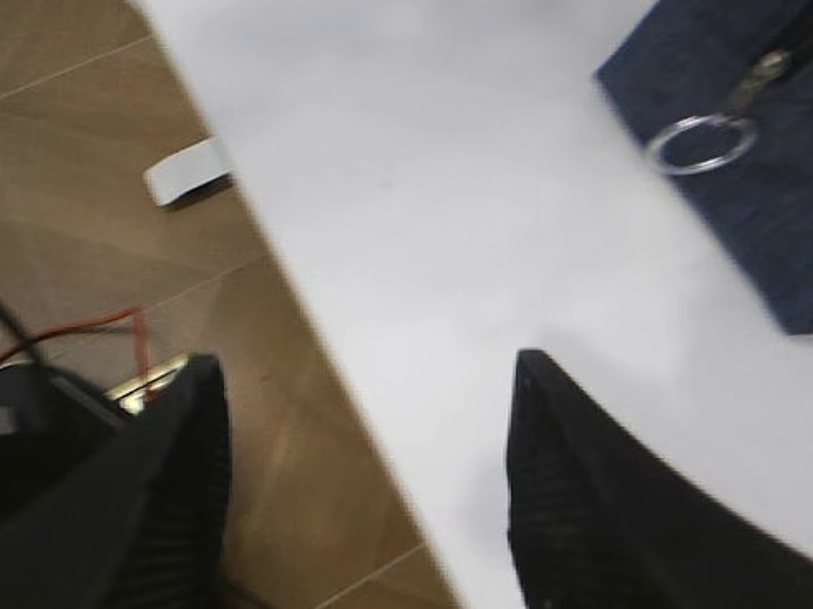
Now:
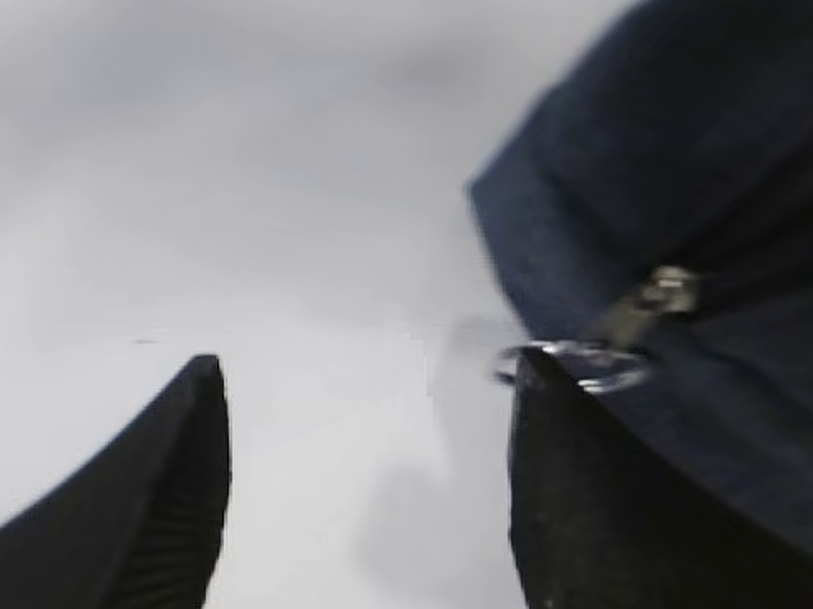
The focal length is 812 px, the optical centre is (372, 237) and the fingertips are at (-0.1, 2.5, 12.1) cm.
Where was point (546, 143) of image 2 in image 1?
out of view
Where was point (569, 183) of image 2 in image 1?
[709, 14]
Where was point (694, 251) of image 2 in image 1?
[787, 36]
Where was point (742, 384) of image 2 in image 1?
out of view
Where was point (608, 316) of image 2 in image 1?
[731, 95]
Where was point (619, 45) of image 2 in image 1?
out of view
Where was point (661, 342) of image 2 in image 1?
[764, 103]
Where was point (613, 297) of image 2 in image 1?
[732, 85]
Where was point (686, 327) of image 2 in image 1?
[781, 85]
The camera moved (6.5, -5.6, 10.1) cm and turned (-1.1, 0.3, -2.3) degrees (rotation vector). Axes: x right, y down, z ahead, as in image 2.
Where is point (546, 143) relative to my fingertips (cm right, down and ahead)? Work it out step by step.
In image 1: out of view, so can't triangulate
Depth ~ 13.9 cm
Right of the camera = (x - centre x) * depth / focal length = (546 - 372) * 13.9 / 812 = 3.0 cm
Down from the camera = (y - centre y) * depth / focal length = (143 - 237) * 13.9 / 812 = -1.6 cm
From the fingertips = (right, down, depth) - fingertips = (3.0, -1.6, 13.9) - (-0.1, 2.5, 12.1) = (3.1, -4.1, 1.8) cm
Between the fingers? no
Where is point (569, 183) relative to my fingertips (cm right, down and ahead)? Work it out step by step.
In image 1: (709, 14)
Lens distortion: small
With the camera's turn undone = (709, 14) rotated by (1.1, -0.3, 2.3) degrees = (715, 11)
Disparity in y = 11 - 183 = -172 px
Pixels from centre = 11 - 237 = -226 px
Depth = (focal length * move down - pixels from centre * move ahead) / disparity = (812 * (-5.6) - (-226) * 10.1) / (-172) = (-4547.2 - (-2282.6)) / (-172) = -2264.6 / (-172) = 13.2 cm
Right of the camera = (x - centre x) * depth / focal length = (569 - 372) * 13.2 / 812 = 3.2 cm
Down from the camera = (y - centre y) * depth / focal length = (183 - 237) * 13.2 / 812 = -0.9 cm
From the fingertips = (right, down, depth) - fingertips = (3.2, -0.9, 13.2) - (-0.1, 2.5, 12.1) = (3.3, -3.4, 1.1) cm
Between the fingers? no
